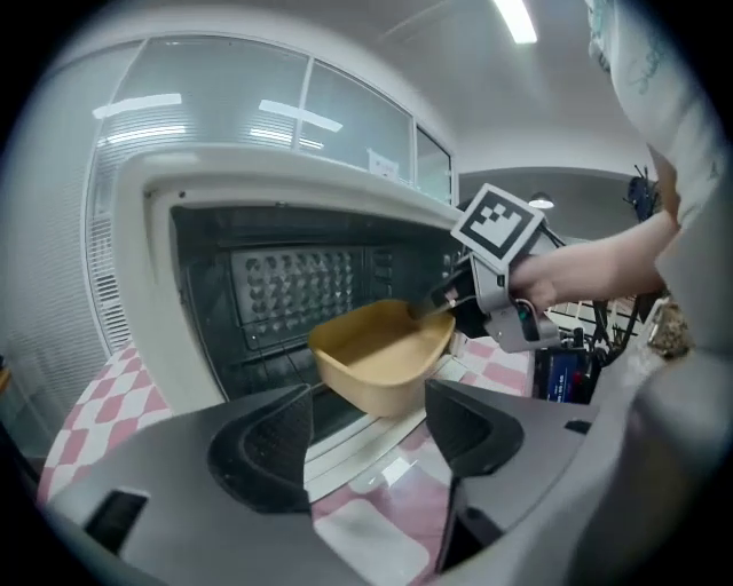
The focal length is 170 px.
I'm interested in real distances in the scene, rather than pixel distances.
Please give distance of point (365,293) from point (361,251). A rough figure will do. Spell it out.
Eleven centimetres
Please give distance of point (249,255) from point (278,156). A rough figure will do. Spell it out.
Twenty-five centimetres
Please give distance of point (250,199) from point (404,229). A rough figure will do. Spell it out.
Sixteen centimetres
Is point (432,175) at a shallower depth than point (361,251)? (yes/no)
No
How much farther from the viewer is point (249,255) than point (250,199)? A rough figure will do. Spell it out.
Nineteen centimetres
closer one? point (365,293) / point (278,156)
Point (278,156)
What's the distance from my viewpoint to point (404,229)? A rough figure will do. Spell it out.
Nineteen centimetres
